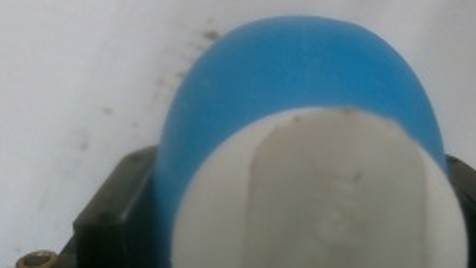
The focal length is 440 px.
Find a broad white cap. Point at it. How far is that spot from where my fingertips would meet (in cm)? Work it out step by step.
Where the fingertips would meet: at (282, 191), depth ≈ 11.4 cm
Broad white cap: at (319, 256), depth ≈ 6.3 cm
Ahead = object depth - fingertip depth = 6.3 - 11.4 = -5.1 cm
Right of the fingertips ≈ 0.1 cm
Down from the fingertips ≈ 0.6 cm
Total distance = √(ahead² + right² + down²) = √((-5.1)² + 0.1² + 0.6²) = 5.1 cm
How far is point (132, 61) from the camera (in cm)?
32.2
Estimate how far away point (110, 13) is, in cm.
32.1
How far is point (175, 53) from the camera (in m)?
0.320
